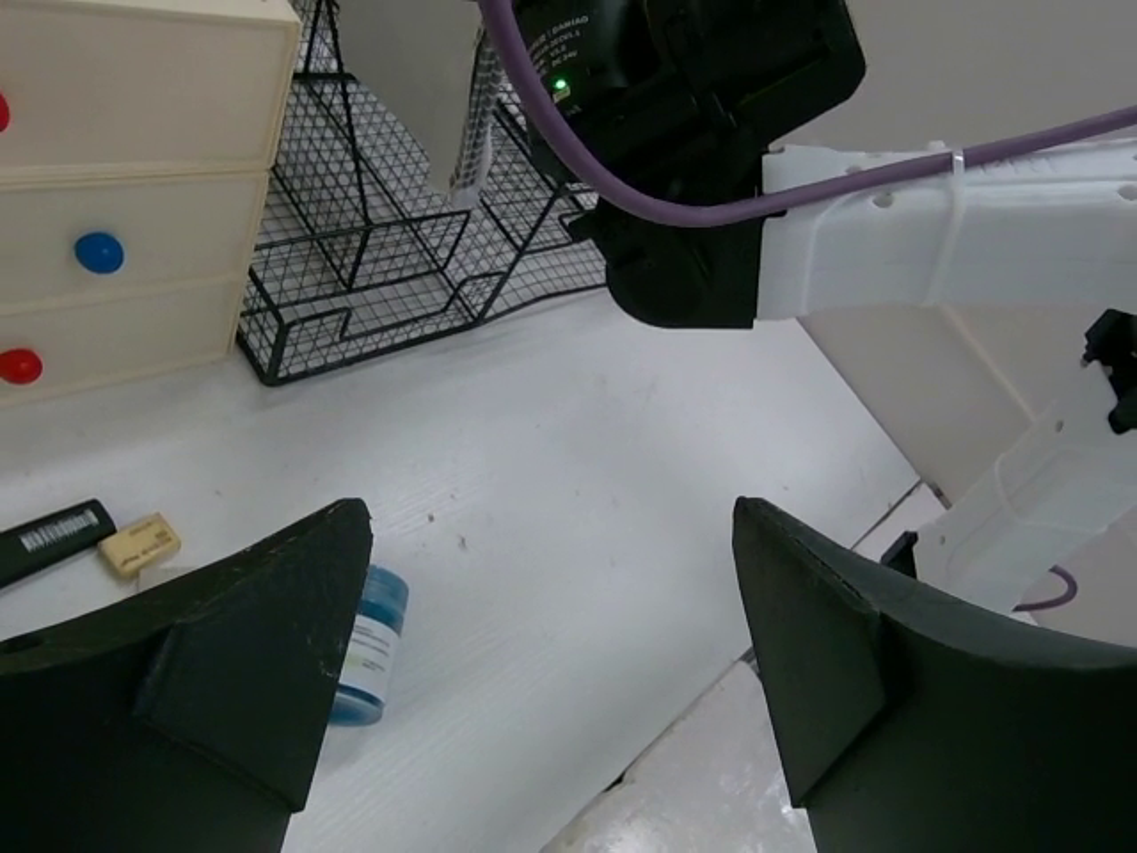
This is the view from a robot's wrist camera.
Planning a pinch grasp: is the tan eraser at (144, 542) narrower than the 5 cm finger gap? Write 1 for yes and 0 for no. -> 1
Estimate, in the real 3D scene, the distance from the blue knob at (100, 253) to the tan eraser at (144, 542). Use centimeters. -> 15.1 cm
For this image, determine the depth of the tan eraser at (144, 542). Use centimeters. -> 36.8 cm
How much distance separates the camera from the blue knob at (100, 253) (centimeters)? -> 31.8 cm
